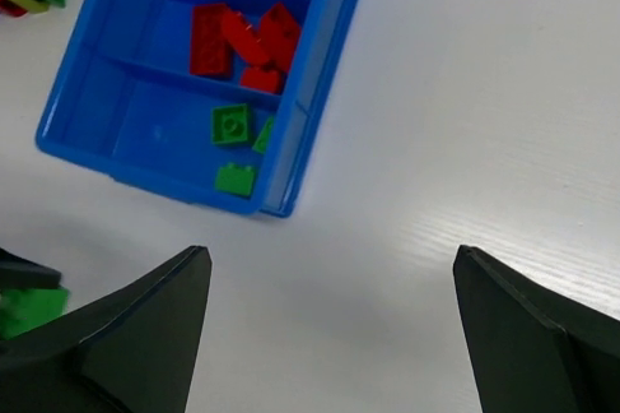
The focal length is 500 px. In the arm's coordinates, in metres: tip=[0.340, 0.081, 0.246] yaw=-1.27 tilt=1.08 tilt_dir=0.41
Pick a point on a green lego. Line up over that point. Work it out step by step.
Green lego: at (22, 310)
Going straight down, the gripper lands at: (403, 278)
Gap right in the picture ≈ -0.183 m
Gap up in the picture ≈ -0.020 m
Picture right, in the arm's axes = (cos(yaw), sin(yaw)) = (cos(-1.27), sin(-1.27)) = (0.296, -0.955)
Picture up, in the arm's axes = (-sin(yaw), cos(yaw)) = (0.955, 0.296)
Move = gap right × picture right + gap up × picture up = -0.183 × (0.296, -0.955) + (-0.020) × (0.955, 0.296) = (-0.073, 0.169) m
Target = tip + move = (0.340, 0.081) + (-0.073, 0.169) = (0.267, 0.250) m
Length of the move = √((-0.073)² + 0.169²) = 0.184 m
Lined up to begin with (within 0.02 m)? 0.184 ≥ 0.02, so no
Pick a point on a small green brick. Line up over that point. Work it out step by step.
Small green brick: at (232, 120)
Going straight down, the gripper lands at: (403, 278)
Gap right in the picture ≈ -0.136 m
Gap up in the picture ≈ 0.131 m
Picture right, in the arm's axes = (cos(yaw), sin(yaw)) = (cos(-1.27), sin(-1.27)) = (0.296, -0.955)
Picture up, in the arm's axes = (-sin(yaw), cos(yaw)) = (0.955, 0.296)
Move = gap right × picture right + gap up × picture up = -0.136 × (0.296, -0.955) + 0.131 × (0.955, 0.296) = (0.085, 0.169) m
Target = tip + move = (0.340, 0.081) + (0.085, 0.169) = (0.425, 0.250) m
Length of the move = √(0.085² + 0.169²) = 0.189 m
Lined up to begin with (within 0.02 m)? 0.189 ≥ 0.02, so no
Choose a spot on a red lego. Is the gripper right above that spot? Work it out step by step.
Red lego: at (211, 56)
Going straight down, the gripper lands at: (403, 278)
Gap right in the picture ≈ -0.157 m
Gap up in the picture ≈ 0.191 m
Picture right, in the arm's axes = (cos(yaw), sin(yaw)) = (cos(-1.27), sin(-1.27)) = (0.296, -0.955)
Picture up, in the arm's axes = (-sin(yaw), cos(yaw)) = (0.955, 0.296)
Move = gap right × picture right + gap up × picture up = -0.157 × (0.296, -0.955) + 0.191 × (0.955, 0.296) = (0.136, 0.206) m
Target = tip + move = (0.340, 0.081) + (0.136, 0.206) = (0.476, 0.287) m
Length of the move = √(0.136² + 0.206²) = 0.247 m
Lined up (within 0.02 m)? 0.247 ≥ 0.02, so no
